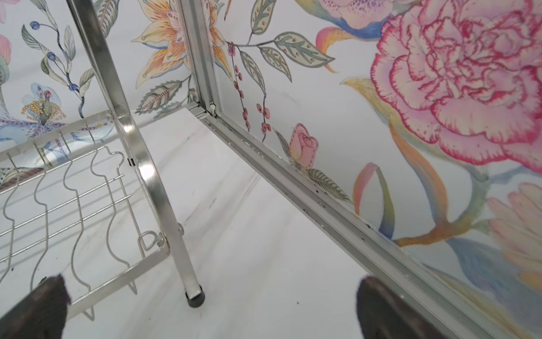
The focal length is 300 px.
- what depth is the surface at (230,31) at
Report lengths in mm. Just the number.
= 437
- is the surface at (45,23) further away than 300 mm from cam
(yes/no)
= Yes.
- Roughly how far is the surface at (171,117) from the surface at (230,31) in the actual scene, in mm? Just the number.
= 176
- Guess how far the surface at (41,41) is from the lens. Report lengths in mm. Just the number.
= 375
- Looking at this photo, is the surface at (171,117) farther from the camera than the surface at (534,231)? (yes/no)
= Yes.
- The surface at (502,261): more than 200 mm from the lens or not? (yes/no)
= Yes.
